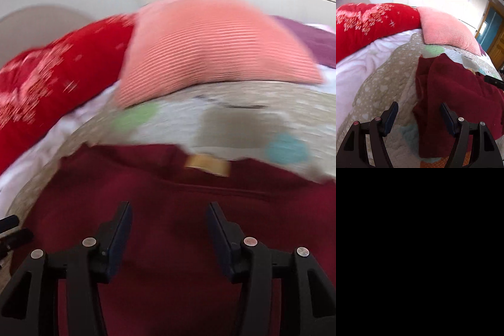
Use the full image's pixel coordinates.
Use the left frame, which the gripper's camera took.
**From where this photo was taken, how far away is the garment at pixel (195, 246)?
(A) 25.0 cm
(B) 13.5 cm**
B

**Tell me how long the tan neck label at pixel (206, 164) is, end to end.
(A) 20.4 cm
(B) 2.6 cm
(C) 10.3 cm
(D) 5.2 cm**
D

